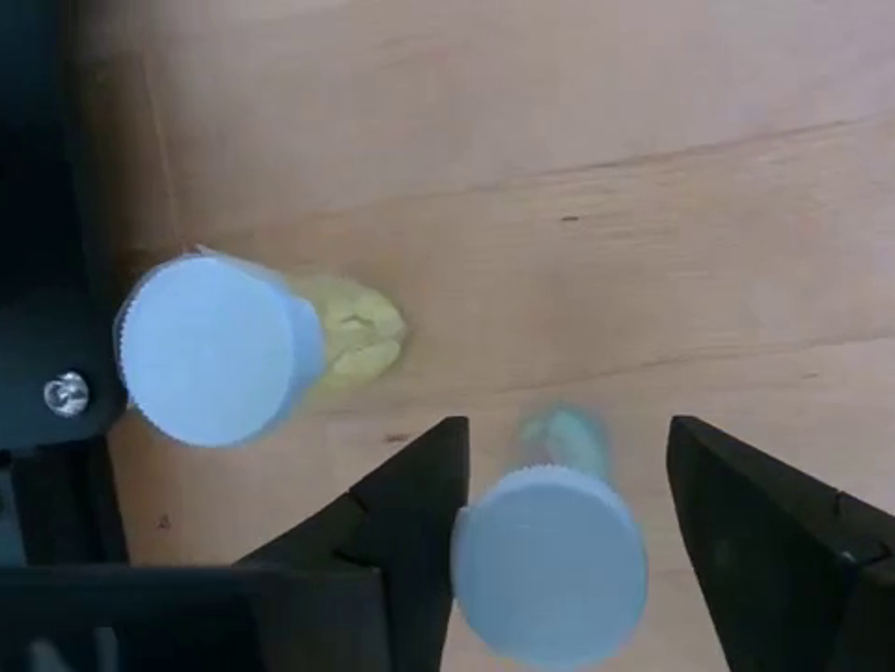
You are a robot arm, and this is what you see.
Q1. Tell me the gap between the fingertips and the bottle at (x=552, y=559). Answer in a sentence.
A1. Measured at the fingertips, my distance to the bottle at (x=552, y=559) is 3.4 centimeters.

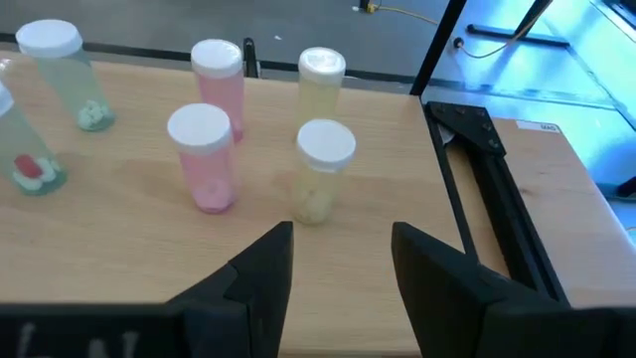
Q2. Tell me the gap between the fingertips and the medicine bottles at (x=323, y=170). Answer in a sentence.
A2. Measured at the fingertips, my distance to the medicine bottles at (x=323, y=170) is 4.0 centimeters.

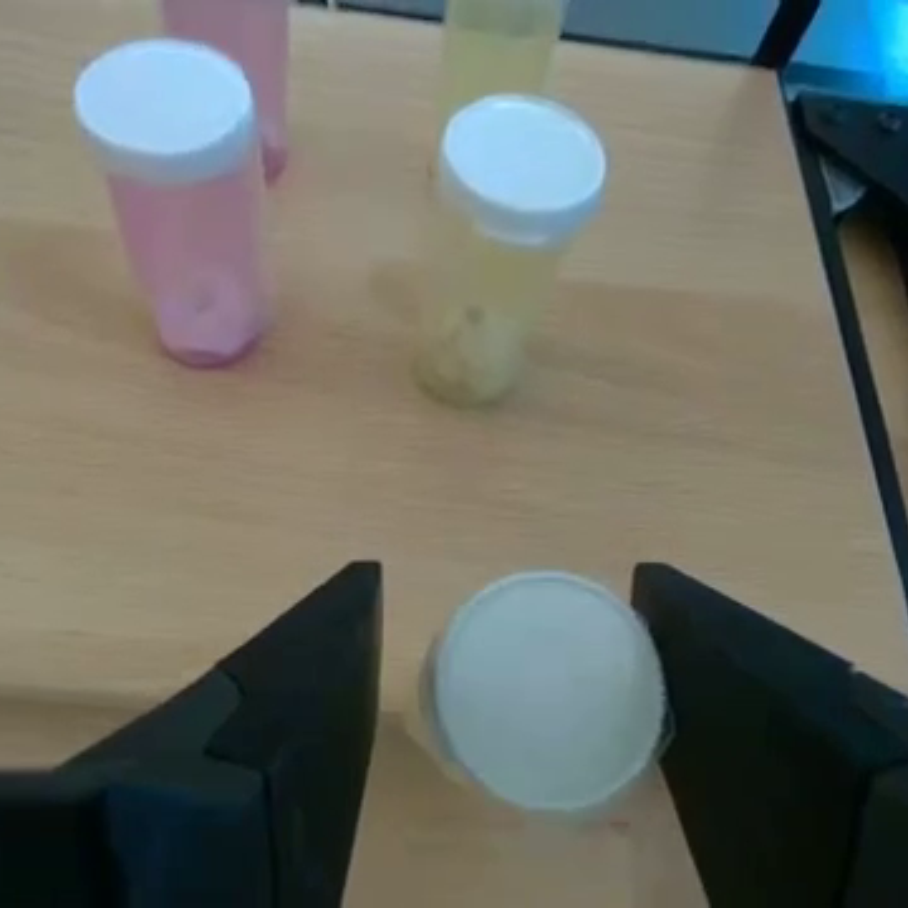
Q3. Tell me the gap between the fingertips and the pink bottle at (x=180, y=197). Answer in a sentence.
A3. Measured at the fingertips, my distance to the pink bottle at (x=180, y=197) is 8.1 centimeters.

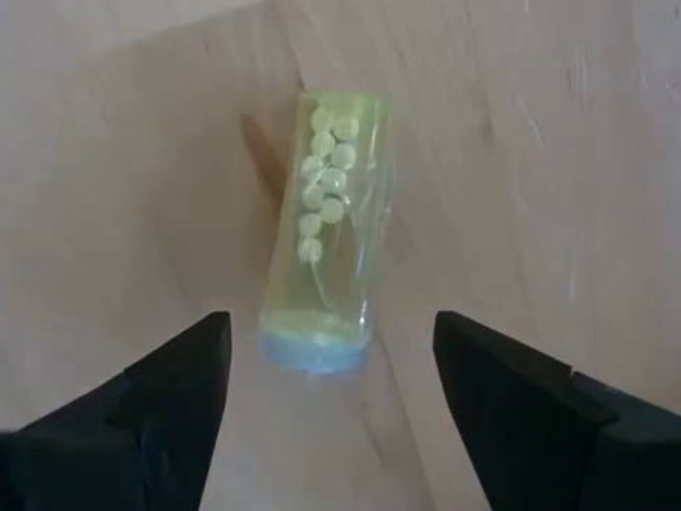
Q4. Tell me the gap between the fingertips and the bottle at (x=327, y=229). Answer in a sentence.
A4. Measured at the fingertips, my distance to the bottle at (x=327, y=229) is 2.5 centimeters.

